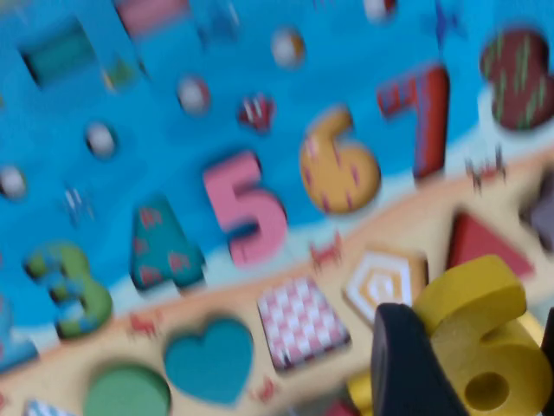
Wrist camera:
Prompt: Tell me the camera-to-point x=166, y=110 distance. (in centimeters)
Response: approximately 21.4 cm

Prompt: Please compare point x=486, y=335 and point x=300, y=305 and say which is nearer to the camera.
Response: point x=486, y=335

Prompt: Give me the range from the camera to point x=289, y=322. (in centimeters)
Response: approximately 23.4 cm

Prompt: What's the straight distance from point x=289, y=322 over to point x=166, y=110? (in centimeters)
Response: approximately 10.5 cm

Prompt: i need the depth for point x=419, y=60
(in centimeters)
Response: approximately 21.6 cm

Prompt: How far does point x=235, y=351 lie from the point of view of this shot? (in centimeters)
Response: approximately 22.9 cm

